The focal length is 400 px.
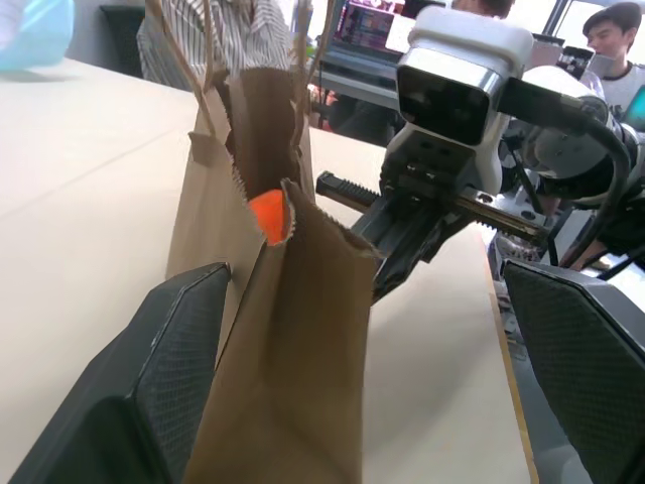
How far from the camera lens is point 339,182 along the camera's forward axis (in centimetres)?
24.9

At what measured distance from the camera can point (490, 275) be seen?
1.342 feet

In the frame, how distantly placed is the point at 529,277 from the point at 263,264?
0.204 feet

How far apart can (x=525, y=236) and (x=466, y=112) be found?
3.17 inches

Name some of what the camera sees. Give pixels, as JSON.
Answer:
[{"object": "orange scrap", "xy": [268, 215]}]

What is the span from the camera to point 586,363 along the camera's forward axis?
0.225 ft

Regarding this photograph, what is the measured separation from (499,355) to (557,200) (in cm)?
13.2

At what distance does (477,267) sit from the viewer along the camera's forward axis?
41.7cm

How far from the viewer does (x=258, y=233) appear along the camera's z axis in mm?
97

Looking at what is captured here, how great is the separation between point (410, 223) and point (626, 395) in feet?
0.475

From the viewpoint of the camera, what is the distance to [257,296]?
102 millimetres

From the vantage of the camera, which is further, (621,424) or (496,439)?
(496,439)

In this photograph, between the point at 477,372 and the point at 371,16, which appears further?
the point at 371,16

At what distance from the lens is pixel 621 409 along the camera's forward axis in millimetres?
63

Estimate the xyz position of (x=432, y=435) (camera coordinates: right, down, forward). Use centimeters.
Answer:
(6.0, 11.0, 22.9)

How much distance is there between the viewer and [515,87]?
0.517 feet

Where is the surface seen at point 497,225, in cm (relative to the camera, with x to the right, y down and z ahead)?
(8.9, -1.0, 21.1)

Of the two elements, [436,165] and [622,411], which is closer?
[622,411]
